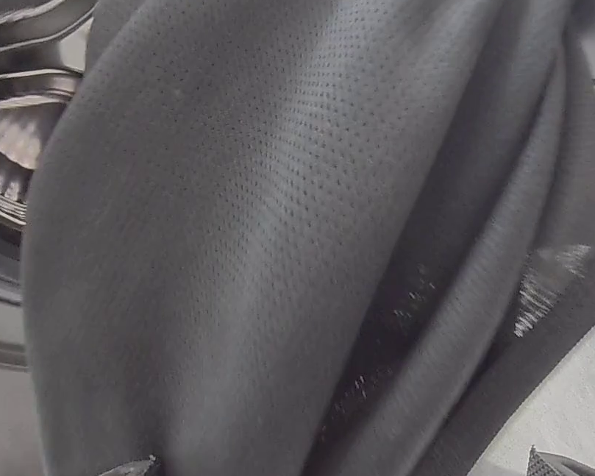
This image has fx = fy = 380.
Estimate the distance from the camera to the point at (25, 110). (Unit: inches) ~16.6 in
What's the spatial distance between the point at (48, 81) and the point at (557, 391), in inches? ~53.4 in
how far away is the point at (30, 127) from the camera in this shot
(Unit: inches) ~17.0 in
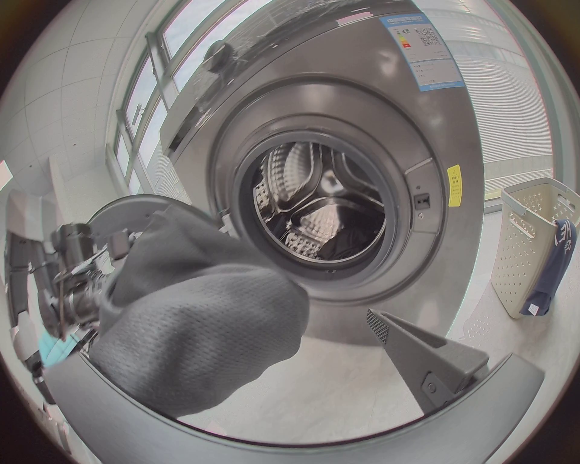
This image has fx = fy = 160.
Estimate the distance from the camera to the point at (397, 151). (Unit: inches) ~6.3 in
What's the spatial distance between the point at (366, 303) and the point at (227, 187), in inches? ~15.4 in
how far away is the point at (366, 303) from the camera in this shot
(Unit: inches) ~12.1 in
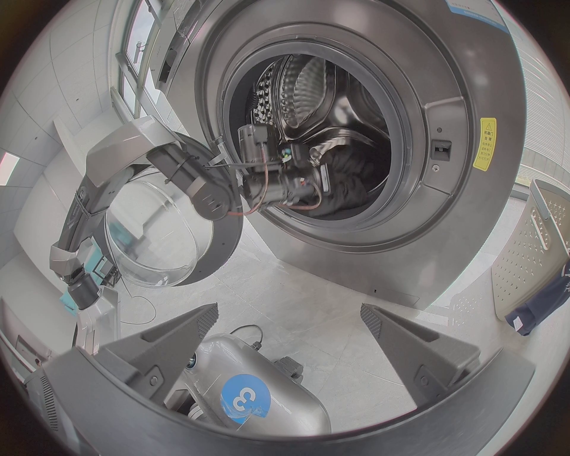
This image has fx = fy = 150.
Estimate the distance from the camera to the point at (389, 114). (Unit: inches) ~4.5 in
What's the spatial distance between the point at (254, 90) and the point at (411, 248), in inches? ~15.3 in
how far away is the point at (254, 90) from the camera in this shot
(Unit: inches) ~8.5 in
